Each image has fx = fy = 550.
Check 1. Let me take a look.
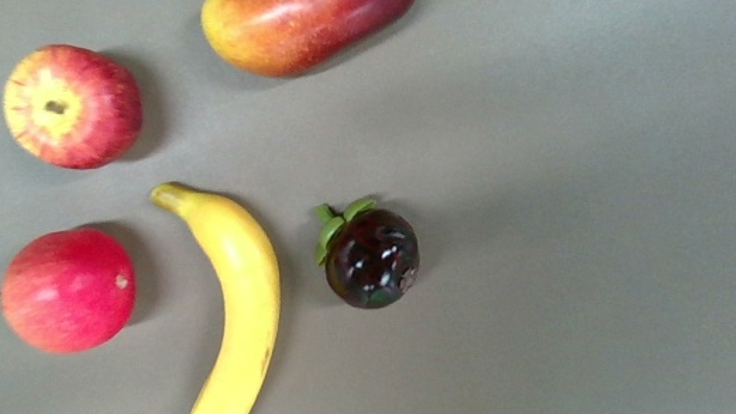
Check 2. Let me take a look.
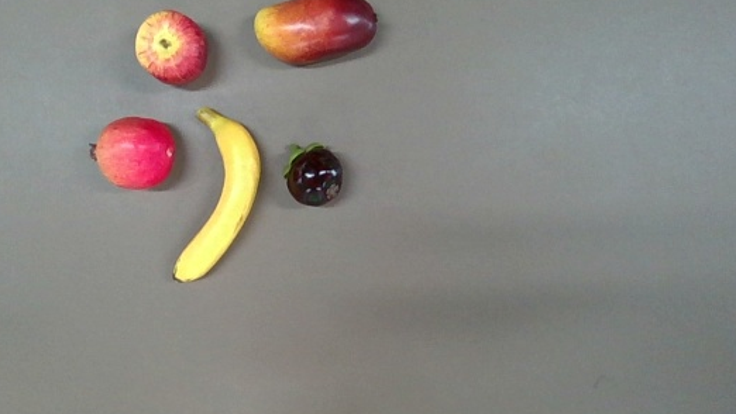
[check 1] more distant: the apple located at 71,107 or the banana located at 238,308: The banana.
